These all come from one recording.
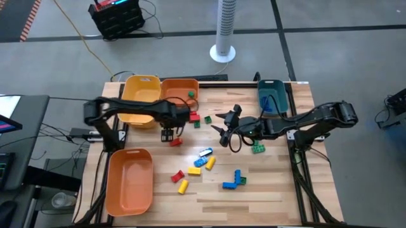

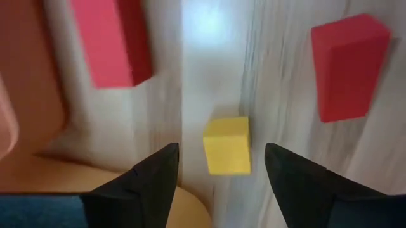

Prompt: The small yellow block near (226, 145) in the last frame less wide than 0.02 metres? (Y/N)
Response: N

